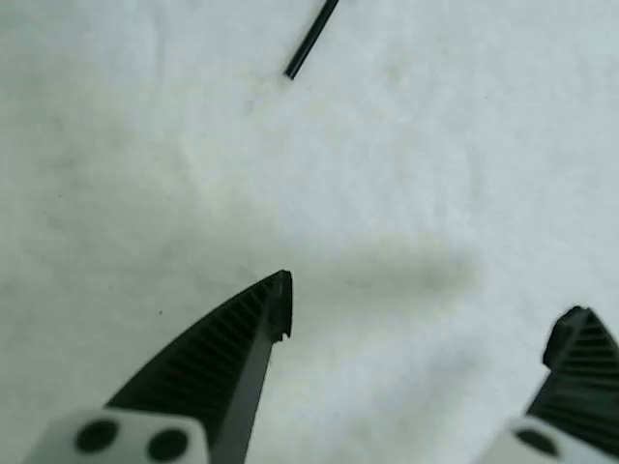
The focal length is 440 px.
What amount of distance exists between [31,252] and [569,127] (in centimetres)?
17.9

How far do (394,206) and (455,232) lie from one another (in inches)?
0.84

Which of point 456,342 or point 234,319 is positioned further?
point 456,342

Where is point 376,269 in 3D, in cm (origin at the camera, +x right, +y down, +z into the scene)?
(2.4, 1.4, 14.3)

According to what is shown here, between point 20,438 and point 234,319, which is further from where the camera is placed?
point 20,438

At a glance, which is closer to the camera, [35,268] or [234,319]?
[234,319]

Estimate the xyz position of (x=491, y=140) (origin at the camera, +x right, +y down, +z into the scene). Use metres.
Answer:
(0.060, -0.028, 0.142)

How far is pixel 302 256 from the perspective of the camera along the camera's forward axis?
0.469 feet

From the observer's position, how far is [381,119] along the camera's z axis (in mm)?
142

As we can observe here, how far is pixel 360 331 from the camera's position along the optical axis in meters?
0.14

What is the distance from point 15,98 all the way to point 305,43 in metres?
0.10

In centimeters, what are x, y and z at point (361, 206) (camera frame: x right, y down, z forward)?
(1.9, -0.6, 14.3)

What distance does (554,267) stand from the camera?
0.14 metres

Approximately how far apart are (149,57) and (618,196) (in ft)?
0.52

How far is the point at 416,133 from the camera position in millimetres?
142

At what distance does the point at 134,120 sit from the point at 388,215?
88mm

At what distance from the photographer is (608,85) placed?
0.14 metres

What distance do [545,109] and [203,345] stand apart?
12.7cm

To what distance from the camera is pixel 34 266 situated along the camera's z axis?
0.473 ft

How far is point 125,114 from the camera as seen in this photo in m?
0.14

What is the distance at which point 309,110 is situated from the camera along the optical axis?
0.467 feet
